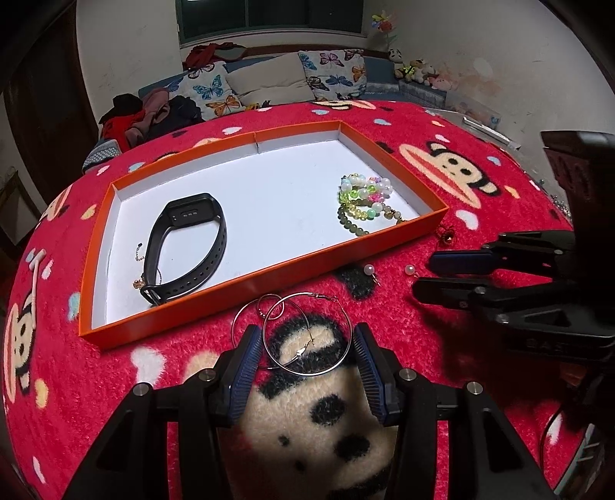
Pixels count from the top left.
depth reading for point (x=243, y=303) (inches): 6.0
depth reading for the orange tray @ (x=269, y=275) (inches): 5.3
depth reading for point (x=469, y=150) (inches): 12.7
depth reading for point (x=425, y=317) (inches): 5.9
